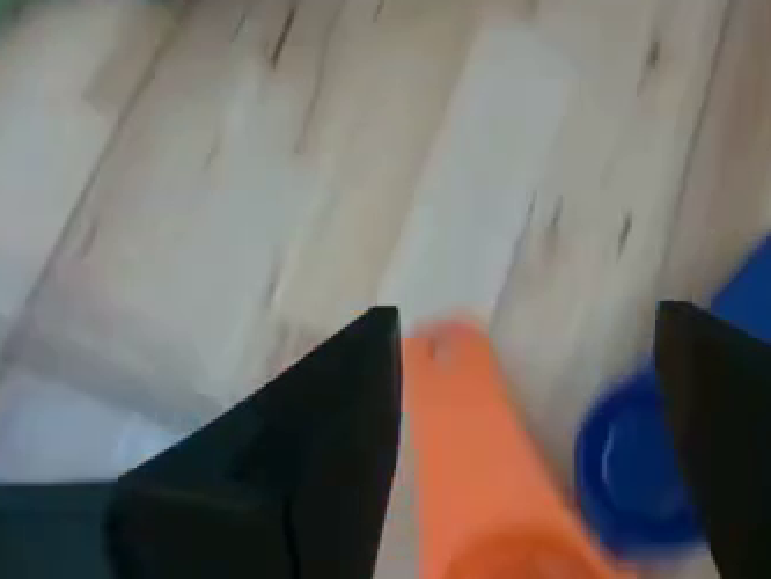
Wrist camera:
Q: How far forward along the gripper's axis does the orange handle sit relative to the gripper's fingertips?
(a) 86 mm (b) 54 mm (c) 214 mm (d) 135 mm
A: (a) 86 mm
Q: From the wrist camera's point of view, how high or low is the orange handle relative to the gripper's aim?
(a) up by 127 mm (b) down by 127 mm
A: (b) down by 127 mm
